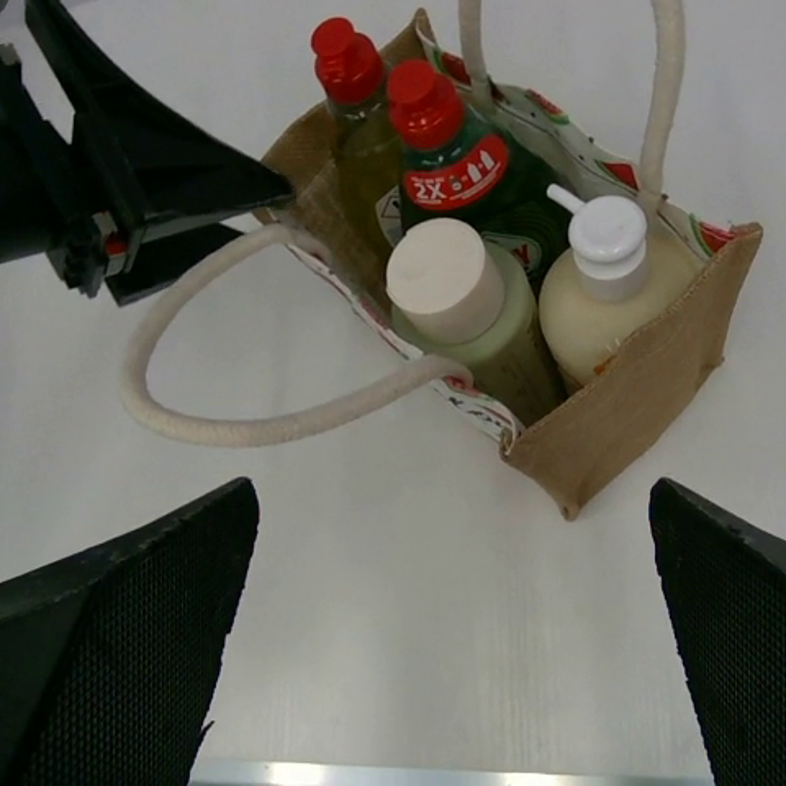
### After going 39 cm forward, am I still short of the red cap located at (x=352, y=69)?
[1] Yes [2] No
[2]

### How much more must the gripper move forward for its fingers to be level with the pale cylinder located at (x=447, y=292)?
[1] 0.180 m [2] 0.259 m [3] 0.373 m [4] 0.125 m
[4]

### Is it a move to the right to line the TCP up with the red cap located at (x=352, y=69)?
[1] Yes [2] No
[2]

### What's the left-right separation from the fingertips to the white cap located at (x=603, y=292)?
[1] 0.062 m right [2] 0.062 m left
[1]

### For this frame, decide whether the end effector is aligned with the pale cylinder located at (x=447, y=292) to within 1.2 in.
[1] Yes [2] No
[2]

